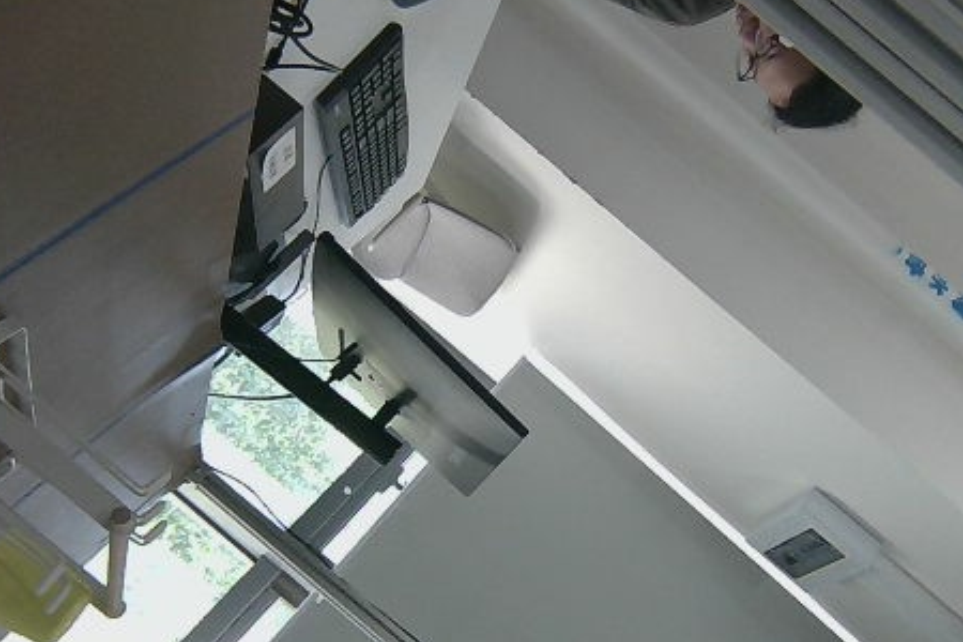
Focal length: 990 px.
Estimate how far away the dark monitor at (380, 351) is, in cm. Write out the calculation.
Real span ≈ 31.1 cm
Edge pixels: (313, 286), (496, 463)
Span in pixels = sqrt((496 - 313)^2 + (463 - 286)^2) = 255 px
Distance = focal length * real span / span in pixels = 990 * 31.1 / 255 = 120.7 cm
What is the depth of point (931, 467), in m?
2.404
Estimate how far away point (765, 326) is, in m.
2.410
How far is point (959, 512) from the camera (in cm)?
240.6
